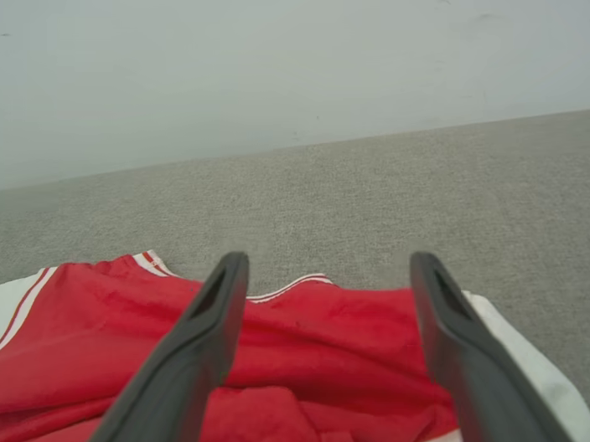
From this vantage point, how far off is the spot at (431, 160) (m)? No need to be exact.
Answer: The camera is 0.37 meters from the spot at (431, 160).
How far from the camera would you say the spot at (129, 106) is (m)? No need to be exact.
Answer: Estimated at 0.64 meters.
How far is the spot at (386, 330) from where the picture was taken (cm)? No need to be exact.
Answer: Estimated at 18 centimeters.
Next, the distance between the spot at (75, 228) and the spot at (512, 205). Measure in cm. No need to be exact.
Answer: Roughly 38 centimeters in a straight line.
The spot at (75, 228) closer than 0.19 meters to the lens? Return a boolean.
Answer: false
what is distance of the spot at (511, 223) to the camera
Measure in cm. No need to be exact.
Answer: It's 27 centimeters away.
